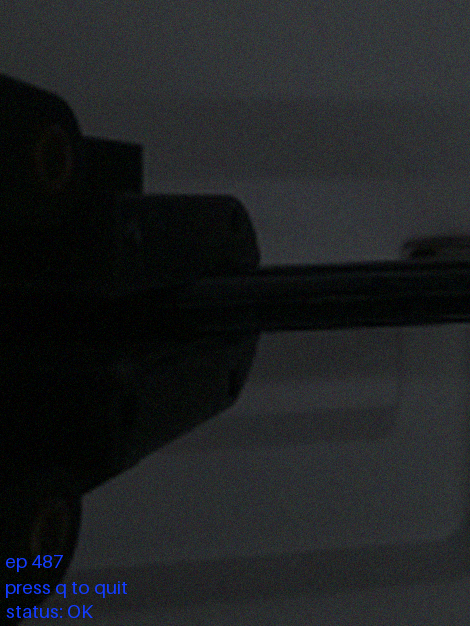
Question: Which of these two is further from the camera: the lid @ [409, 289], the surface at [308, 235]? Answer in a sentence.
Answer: The surface at [308, 235] is deeper.

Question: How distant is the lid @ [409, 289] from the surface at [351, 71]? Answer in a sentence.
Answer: I'd say 4.0 cm.

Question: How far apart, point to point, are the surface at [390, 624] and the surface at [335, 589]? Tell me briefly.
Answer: Around 1.0 cm.

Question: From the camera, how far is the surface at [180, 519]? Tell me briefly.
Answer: About 12.5 cm from the camera.

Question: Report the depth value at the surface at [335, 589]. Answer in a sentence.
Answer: It's roughly 13.0 cm from the lens.

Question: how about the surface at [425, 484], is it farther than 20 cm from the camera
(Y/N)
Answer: N

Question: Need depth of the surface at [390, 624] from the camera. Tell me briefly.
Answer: Looks like 13.2 cm.

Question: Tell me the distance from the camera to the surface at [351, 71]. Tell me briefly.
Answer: Maybe 11.3 cm.

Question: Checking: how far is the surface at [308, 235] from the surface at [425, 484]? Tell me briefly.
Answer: About 4.5 cm.

